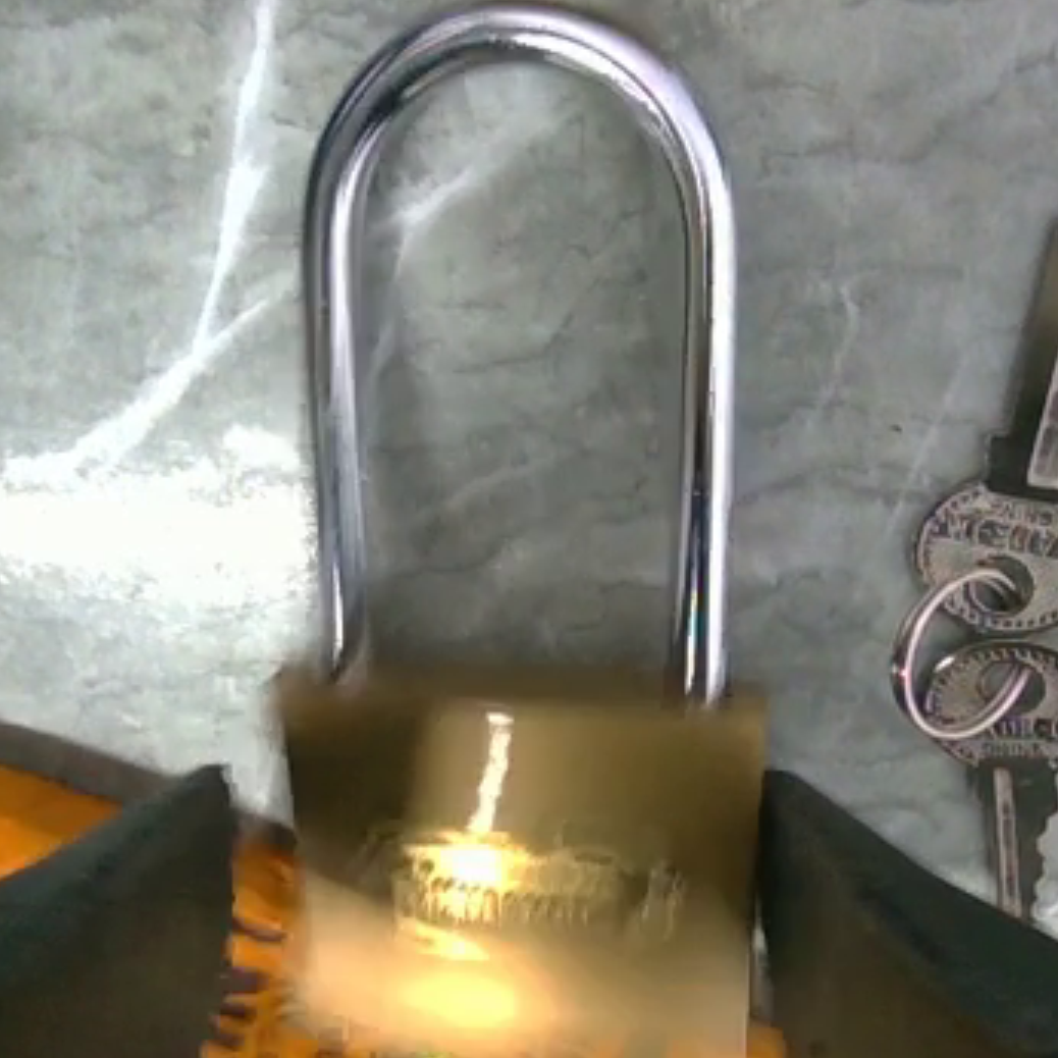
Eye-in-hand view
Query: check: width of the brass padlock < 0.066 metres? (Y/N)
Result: Y
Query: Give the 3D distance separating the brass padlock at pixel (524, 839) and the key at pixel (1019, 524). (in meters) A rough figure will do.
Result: 0.06 metres
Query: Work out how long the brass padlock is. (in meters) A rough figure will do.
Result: 0.11 metres
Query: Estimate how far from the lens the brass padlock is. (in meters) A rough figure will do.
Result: 0.13 metres
